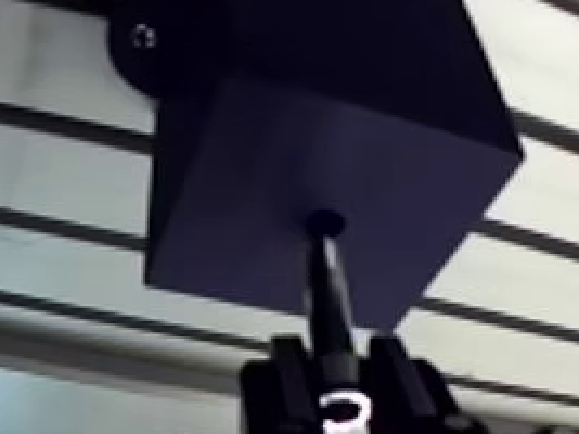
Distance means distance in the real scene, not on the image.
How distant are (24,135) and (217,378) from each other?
159 mm

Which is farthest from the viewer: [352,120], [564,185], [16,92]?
[564,185]

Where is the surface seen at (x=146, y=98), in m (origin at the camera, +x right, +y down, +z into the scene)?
(-0.045, -0.038, 0.261)

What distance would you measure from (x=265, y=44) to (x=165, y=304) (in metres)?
0.18

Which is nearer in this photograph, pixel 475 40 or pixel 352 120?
pixel 352 120

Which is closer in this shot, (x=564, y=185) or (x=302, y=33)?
(x=302, y=33)

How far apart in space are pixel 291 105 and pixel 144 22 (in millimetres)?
72

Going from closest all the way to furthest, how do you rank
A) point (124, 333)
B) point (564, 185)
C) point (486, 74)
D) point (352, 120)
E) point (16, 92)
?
1. point (352, 120)
2. point (486, 74)
3. point (16, 92)
4. point (564, 185)
5. point (124, 333)

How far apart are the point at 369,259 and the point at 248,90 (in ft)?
0.20

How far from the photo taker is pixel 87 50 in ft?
0.81

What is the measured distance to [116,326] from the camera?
1.146 feet

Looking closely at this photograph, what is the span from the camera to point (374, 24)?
206 mm

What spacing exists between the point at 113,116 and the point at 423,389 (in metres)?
0.15

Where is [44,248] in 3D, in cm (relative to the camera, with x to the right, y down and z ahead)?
(-9.4, 1.2, 31.0)

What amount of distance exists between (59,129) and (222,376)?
0.16 metres

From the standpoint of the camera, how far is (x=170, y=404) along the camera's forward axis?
0.37 metres

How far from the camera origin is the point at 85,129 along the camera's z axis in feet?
0.90

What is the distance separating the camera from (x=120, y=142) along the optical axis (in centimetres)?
27.6

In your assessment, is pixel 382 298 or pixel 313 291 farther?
pixel 382 298

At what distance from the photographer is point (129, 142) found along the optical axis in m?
0.28

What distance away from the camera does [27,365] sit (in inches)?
13.69

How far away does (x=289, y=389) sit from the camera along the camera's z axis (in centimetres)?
15.1

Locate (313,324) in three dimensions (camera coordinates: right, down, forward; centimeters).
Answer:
(0.5, 2.3, 18.1)
